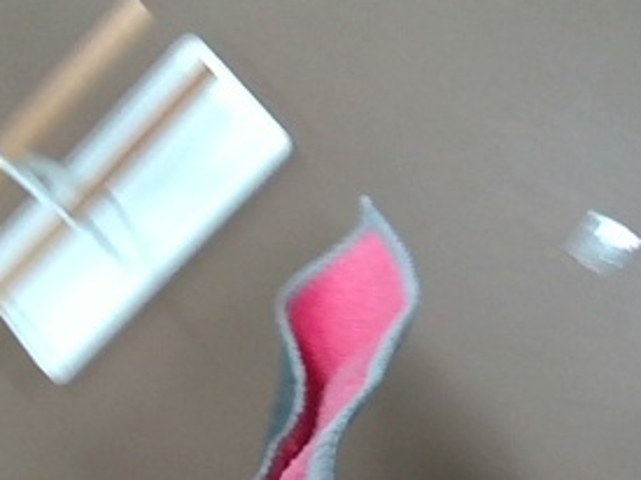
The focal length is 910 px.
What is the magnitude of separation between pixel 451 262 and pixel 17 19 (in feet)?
1.200

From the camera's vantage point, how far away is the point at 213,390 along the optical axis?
0.595m

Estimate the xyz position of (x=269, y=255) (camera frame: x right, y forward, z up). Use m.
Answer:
(-0.034, 0.594, -0.011)

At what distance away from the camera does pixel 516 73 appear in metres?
0.563

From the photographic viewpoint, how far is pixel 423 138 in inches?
22.61

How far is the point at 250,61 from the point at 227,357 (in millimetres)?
197

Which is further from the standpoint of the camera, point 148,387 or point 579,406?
point 148,387

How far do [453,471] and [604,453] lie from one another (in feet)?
0.292

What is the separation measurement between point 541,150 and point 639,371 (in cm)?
14.2

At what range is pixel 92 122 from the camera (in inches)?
25.31

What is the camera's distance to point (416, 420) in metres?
0.555

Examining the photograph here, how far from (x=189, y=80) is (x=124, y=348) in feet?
0.669

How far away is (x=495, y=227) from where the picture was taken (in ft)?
1.822

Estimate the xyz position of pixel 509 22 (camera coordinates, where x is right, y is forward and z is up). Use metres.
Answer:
(0.114, 0.568, 0.131)

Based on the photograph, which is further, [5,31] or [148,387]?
[5,31]

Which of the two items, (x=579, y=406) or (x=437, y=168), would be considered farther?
(x=437, y=168)

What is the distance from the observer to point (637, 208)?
534 mm

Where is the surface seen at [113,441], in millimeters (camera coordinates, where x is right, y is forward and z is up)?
(-144, 612, -140)

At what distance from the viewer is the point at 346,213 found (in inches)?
22.96

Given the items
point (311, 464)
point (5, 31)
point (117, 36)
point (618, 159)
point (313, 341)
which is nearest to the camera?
point (311, 464)

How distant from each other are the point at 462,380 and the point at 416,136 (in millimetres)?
155

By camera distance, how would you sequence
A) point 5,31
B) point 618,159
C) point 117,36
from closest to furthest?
point 117,36, point 618,159, point 5,31

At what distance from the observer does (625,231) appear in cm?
53.4
